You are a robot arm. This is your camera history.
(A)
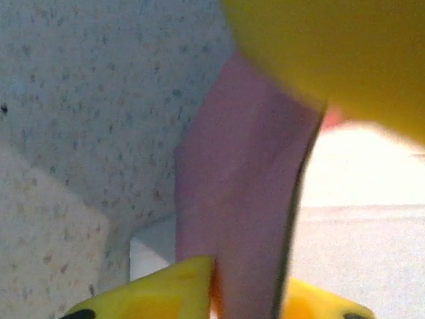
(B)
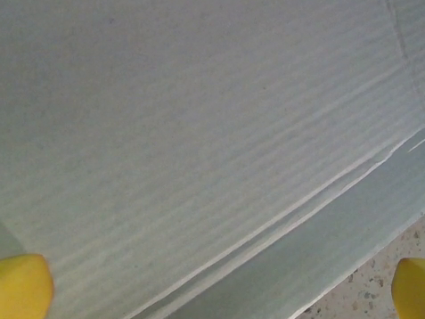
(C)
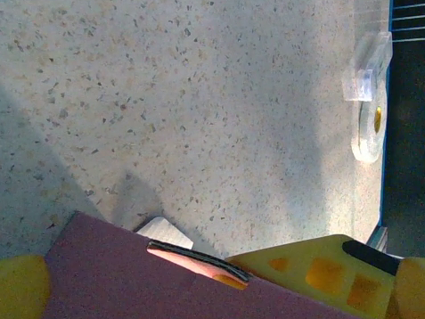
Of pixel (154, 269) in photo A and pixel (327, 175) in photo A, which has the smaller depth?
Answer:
Pixel (154, 269) in photo A
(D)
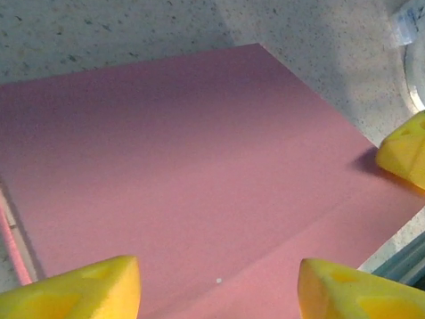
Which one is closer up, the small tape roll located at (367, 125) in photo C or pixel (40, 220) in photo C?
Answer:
Pixel (40, 220) in photo C
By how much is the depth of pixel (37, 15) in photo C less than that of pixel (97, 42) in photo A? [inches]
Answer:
1.8 inches
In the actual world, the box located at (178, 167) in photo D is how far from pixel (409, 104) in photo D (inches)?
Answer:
16.3 inches
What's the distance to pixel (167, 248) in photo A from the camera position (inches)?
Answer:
6.1 inches
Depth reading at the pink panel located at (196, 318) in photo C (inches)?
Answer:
3.8 inches
